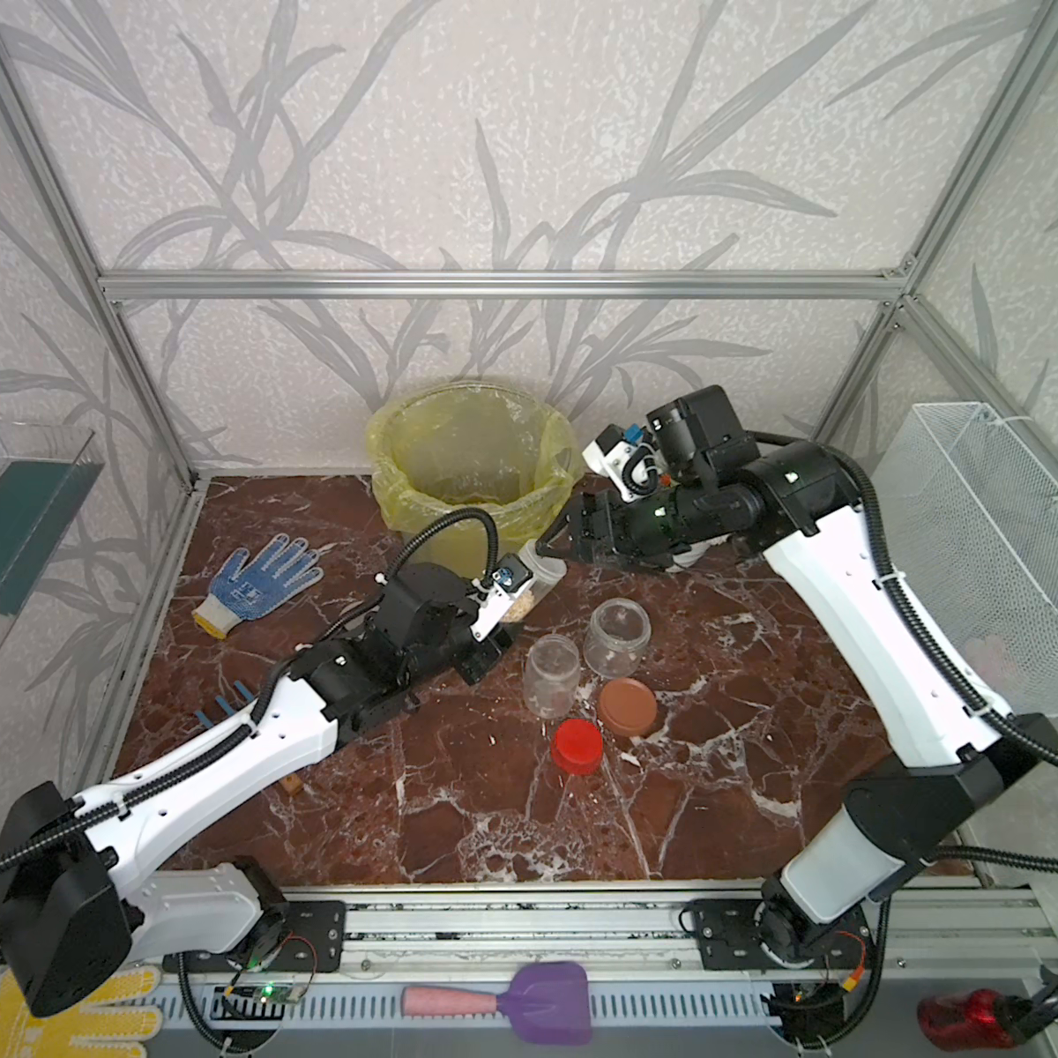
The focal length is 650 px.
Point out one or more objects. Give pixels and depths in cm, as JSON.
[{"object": "red-lidded oatmeal jar", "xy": [550, 670], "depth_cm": 84.3}, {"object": "red jar lid", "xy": [577, 745], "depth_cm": 88.6}, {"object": "brown-lidded oatmeal jar", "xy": [614, 641], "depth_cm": 88.8}, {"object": "brown jar lid", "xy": [626, 708], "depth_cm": 92.1}, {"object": "blue dotted white work glove", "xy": [242, 592], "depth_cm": 105.9}, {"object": "white wire mesh basket", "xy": [1043, 592], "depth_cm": 62.4}]
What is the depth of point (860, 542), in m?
0.469
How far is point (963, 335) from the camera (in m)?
0.887
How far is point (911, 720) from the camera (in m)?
0.441
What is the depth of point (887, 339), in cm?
101.2
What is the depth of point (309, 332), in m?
1.042
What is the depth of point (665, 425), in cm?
56.2
